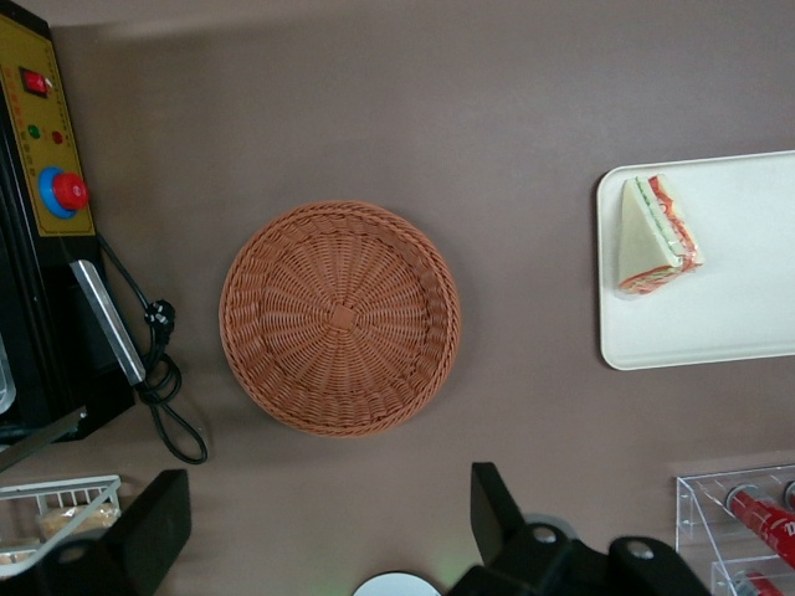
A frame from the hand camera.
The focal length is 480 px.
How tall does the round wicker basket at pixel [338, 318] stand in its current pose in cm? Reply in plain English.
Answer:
Its top is 5.6 cm up.
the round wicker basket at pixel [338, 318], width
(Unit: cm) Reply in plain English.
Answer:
Something like 28.9 cm.
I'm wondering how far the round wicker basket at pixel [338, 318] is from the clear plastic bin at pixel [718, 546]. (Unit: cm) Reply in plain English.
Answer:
They're about 63.9 cm apart.
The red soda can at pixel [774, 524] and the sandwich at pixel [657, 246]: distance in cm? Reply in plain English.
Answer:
That's roughly 38.9 cm.
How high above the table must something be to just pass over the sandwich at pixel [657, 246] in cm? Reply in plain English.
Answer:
Its top is 9.8 cm up.
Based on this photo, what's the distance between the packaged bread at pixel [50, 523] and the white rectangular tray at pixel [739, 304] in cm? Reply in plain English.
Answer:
I get 99.3 cm.
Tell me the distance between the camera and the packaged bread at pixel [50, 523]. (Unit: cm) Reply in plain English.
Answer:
Around 67.4 cm.
